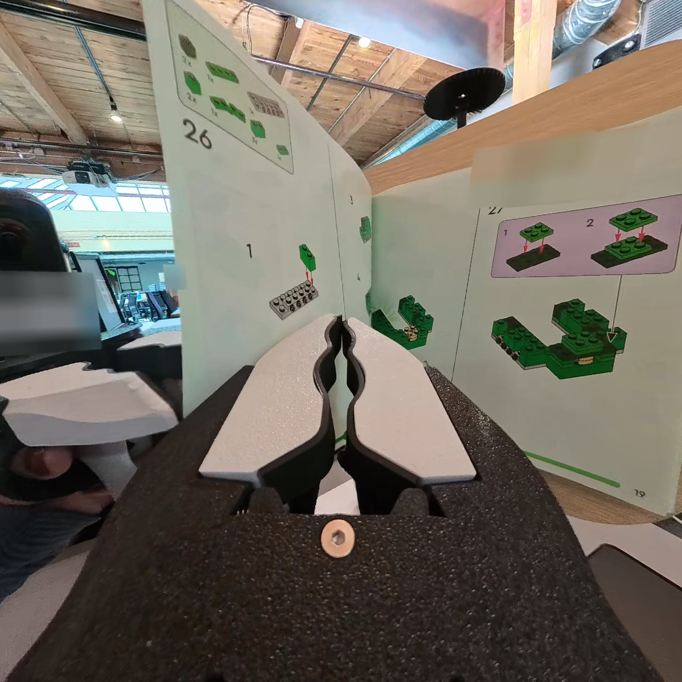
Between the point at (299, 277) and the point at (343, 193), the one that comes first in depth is the point at (299, 277).
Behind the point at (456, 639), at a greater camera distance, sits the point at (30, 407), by 47 millimeters.
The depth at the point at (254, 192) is 118 millimeters.
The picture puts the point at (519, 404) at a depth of 161 millimeters.
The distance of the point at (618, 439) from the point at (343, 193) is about 200 millimeters.
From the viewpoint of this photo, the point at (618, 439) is 132 millimeters away.
